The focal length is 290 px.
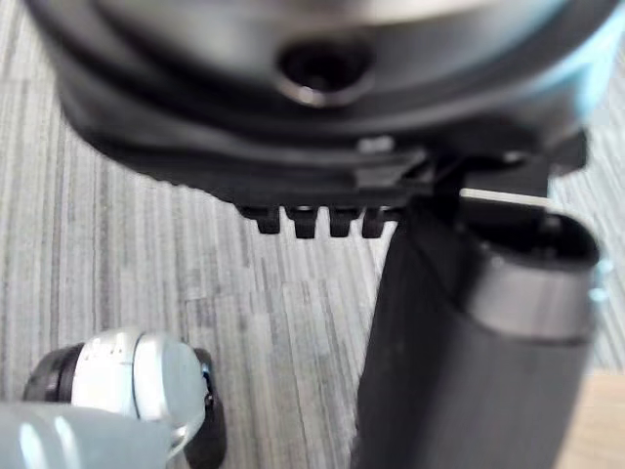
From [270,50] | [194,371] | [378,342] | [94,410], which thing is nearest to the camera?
[270,50]

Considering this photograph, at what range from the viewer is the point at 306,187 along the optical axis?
0.188ft

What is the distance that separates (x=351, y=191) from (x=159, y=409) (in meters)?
0.207

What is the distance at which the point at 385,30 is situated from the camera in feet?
0.115

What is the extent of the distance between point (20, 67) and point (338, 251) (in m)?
0.702

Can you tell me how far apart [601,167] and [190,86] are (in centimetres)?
130.3

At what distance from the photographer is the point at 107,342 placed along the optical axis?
0.626 ft

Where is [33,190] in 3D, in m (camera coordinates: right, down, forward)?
(-0.495, -0.110, 0.485)

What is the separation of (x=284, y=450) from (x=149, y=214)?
19.19 inches

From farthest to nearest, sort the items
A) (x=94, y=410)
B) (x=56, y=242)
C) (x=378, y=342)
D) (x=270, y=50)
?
(x=56, y=242)
(x=94, y=410)
(x=378, y=342)
(x=270, y=50)

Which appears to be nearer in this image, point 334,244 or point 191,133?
point 191,133

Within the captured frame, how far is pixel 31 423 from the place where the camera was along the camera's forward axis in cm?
11.9

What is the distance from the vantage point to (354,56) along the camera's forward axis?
0.038 meters

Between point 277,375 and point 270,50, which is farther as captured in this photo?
point 277,375

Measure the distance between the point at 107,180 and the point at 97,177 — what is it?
0.058ft

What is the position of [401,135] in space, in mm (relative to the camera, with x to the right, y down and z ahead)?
(12, -18, 44)

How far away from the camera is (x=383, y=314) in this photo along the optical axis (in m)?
0.061

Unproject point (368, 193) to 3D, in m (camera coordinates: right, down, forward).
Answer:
(0.009, -0.013, 0.062)

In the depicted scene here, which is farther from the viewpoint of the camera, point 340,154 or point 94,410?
point 94,410

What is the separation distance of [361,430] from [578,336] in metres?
0.062

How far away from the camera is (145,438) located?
17.3cm

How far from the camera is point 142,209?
0.531 m

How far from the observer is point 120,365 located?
0.184m
